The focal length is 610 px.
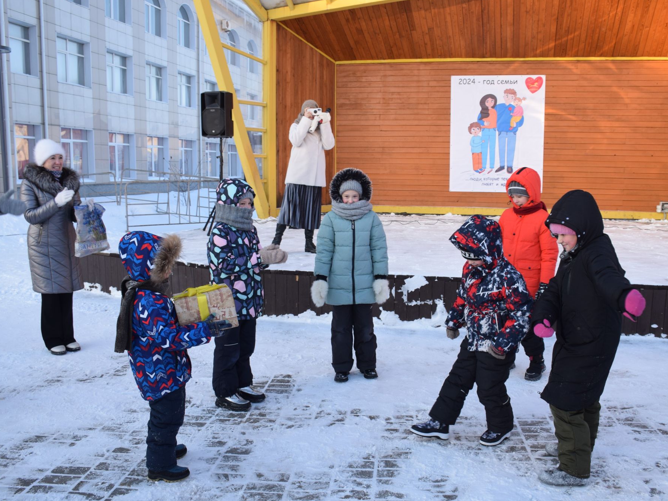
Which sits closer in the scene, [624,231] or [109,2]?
[624,231]

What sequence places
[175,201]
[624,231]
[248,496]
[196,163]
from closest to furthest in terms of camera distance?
[248,496] < [624,231] < [175,201] < [196,163]

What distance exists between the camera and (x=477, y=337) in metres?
2.87

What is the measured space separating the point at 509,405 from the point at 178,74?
2367 cm

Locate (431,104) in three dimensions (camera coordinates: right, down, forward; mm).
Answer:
(1900, -2847, 11933)

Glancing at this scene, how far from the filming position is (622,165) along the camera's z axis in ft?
37.6

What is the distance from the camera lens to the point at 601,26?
34.2 ft

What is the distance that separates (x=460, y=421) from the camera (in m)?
3.24

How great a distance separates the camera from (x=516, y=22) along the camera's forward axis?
34.4ft

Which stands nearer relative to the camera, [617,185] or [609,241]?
[609,241]

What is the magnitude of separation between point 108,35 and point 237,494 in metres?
20.2

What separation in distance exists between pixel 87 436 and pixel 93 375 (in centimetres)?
103

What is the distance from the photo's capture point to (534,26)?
34.6ft

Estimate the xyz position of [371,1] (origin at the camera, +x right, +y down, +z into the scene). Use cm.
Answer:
(57, -383, 944)

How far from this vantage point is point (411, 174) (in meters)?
12.2

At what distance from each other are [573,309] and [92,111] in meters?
19.0

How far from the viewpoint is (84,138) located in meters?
19.0

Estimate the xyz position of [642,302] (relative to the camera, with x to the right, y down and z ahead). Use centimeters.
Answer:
(107, 18, 212)

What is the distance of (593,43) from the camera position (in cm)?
1086

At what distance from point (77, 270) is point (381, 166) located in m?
8.42

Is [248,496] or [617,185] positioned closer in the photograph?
[248,496]

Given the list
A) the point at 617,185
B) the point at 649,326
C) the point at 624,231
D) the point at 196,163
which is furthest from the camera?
the point at 196,163

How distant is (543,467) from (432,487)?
0.54m
